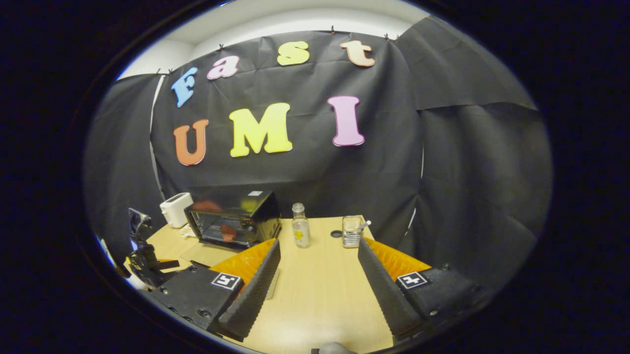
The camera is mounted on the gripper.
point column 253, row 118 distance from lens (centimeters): 74.2
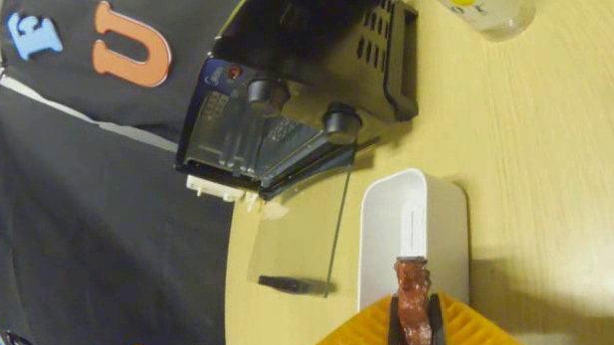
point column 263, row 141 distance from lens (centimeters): 53.3
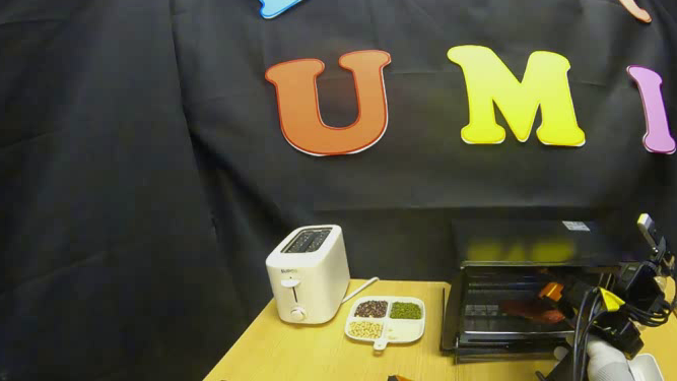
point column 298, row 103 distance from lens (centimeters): 75.2
